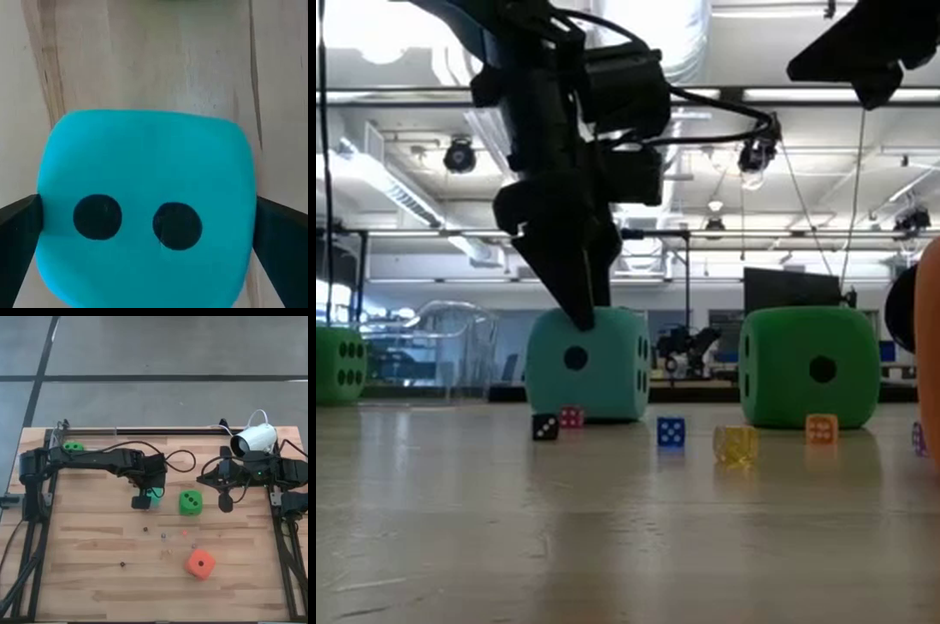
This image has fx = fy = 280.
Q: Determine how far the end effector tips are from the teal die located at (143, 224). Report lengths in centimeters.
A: Approximately 0.8 centimeters
